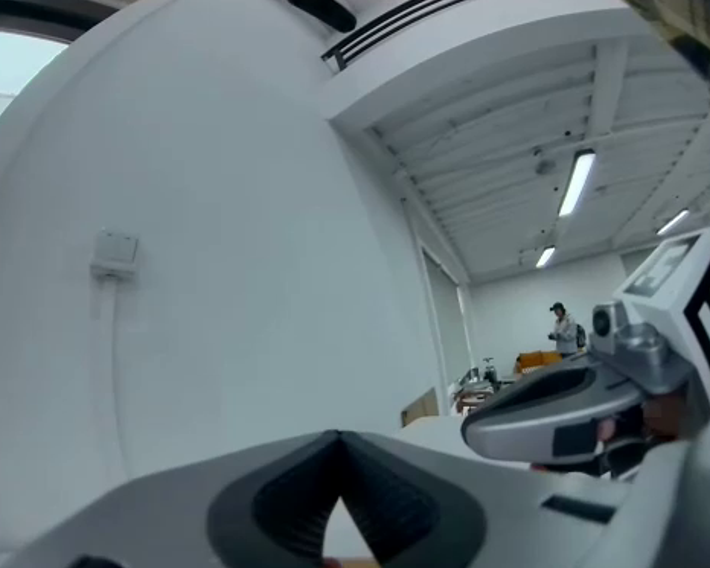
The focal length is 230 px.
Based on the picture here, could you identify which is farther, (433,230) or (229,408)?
(433,230)

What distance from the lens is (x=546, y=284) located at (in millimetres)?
3978

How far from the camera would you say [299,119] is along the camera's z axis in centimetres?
102.8

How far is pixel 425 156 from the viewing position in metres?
1.892

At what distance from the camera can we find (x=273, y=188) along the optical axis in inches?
28.74

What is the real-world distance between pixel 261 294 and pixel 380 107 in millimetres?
1332

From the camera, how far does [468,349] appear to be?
396.5cm

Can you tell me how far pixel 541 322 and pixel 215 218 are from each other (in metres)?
5.335

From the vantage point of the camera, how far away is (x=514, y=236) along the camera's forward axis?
3199 millimetres

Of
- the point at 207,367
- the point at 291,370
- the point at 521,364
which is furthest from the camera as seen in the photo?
the point at 521,364

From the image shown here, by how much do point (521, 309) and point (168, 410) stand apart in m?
5.300

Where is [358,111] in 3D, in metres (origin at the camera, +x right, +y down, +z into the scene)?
(0.033, -1.038, 1.246)

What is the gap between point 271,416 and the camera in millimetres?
464

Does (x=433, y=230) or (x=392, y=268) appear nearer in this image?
(x=392, y=268)

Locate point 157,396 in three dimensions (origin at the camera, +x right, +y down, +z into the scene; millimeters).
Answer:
(-353, 191, 295)

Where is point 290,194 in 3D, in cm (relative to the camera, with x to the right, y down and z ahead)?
(-22.7, -32.7, 79.4)

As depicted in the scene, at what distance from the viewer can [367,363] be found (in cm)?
87.4

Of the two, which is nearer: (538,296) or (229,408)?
(229,408)

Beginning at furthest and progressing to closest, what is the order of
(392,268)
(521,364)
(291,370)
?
(521,364)
(392,268)
(291,370)

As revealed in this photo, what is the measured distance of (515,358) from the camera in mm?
3915

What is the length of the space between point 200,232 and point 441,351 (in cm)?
169.4

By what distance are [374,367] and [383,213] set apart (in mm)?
1055

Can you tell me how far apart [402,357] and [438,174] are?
1.810 metres
